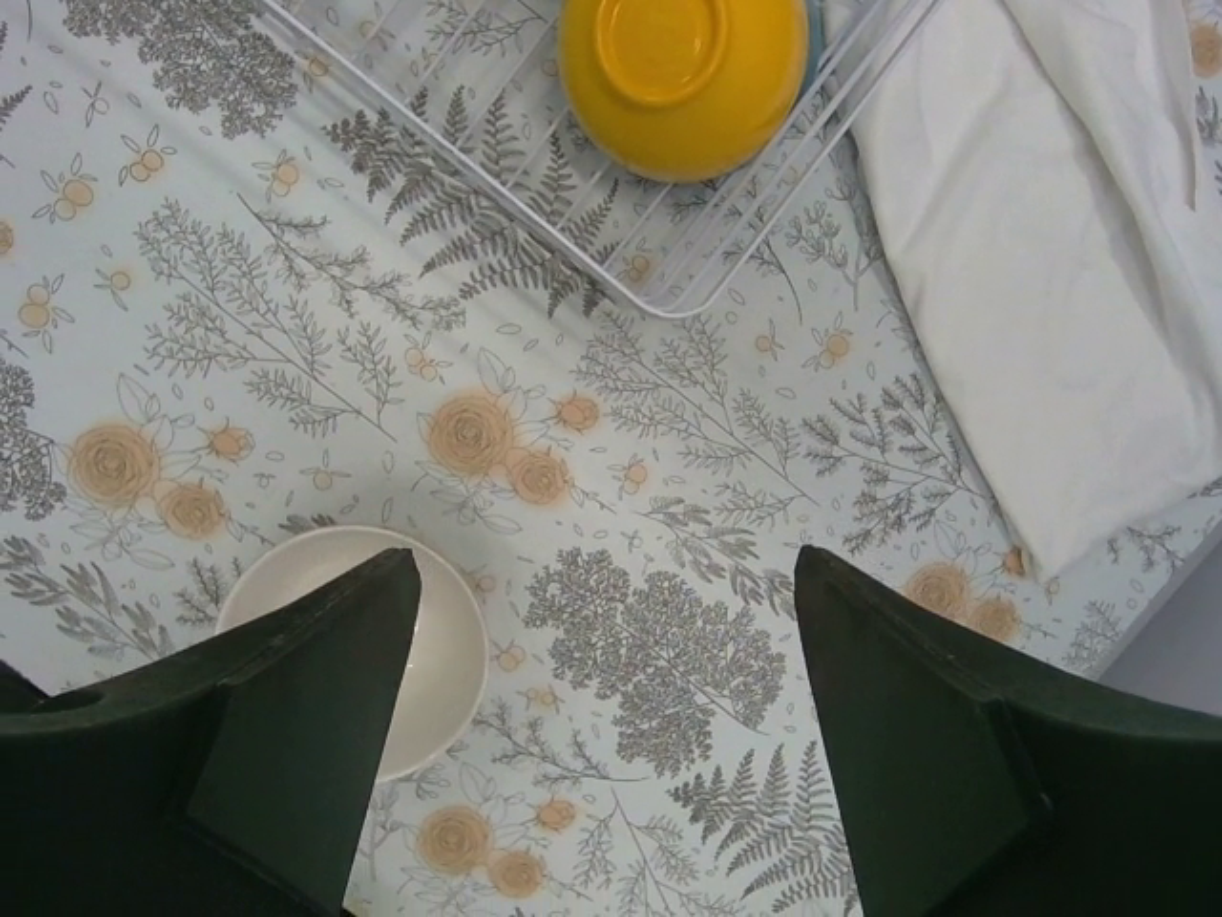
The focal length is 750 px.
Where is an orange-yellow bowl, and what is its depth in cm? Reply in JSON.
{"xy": [680, 86], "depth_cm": 29.1}
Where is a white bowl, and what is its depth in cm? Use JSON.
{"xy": [447, 663], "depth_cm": 36.9}
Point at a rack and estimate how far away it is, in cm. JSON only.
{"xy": [461, 71], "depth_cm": 36.8}
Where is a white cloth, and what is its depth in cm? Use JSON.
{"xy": [1051, 209], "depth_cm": 40.0}
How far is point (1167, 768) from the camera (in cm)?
4.9
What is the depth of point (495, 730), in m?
0.40
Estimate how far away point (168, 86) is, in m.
0.35
